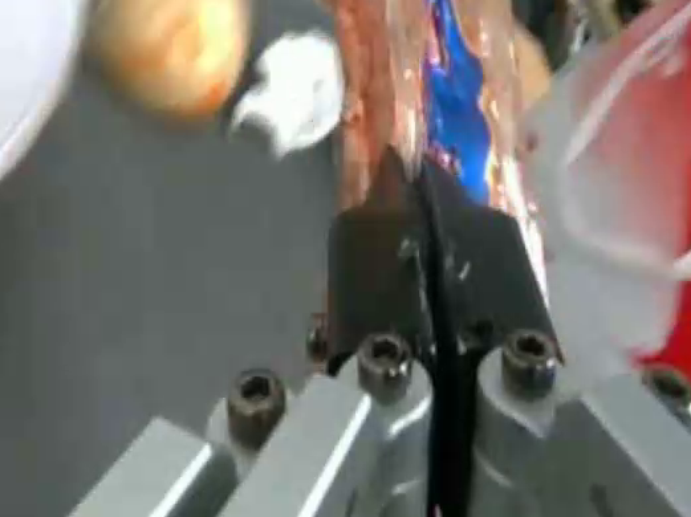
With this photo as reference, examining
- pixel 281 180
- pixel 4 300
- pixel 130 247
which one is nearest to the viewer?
pixel 4 300

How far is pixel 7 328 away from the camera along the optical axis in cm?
23.9

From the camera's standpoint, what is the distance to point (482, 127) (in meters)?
0.161

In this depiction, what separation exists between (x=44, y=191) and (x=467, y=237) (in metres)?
0.212

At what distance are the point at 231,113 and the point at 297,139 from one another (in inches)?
1.69

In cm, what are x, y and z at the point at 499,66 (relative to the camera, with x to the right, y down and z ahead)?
(4.1, -3.8, 16.9)

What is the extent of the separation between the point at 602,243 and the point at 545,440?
1.111 ft

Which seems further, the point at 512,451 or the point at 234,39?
the point at 234,39

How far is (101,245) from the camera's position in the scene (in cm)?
28.1

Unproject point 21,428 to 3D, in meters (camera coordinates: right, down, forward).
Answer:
(-0.113, 0.044, 0.230)

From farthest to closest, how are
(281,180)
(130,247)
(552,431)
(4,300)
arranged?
(281,180) → (130,247) → (4,300) → (552,431)

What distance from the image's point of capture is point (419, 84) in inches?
5.69

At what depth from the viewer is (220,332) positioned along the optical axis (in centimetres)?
30.9

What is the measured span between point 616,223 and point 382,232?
31.6cm

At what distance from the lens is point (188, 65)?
31.1 cm

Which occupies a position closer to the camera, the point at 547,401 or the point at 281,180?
the point at 547,401

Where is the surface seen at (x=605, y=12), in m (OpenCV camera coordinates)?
(0.691, -0.491, 1.671)

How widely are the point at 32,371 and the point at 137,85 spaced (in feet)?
0.377

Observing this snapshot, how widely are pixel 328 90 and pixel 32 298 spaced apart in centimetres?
22.2

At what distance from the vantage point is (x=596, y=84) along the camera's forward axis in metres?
0.420

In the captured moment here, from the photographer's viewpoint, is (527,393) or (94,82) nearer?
(527,393)

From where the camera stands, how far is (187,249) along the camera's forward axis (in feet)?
1.031

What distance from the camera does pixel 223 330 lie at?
1.018ft
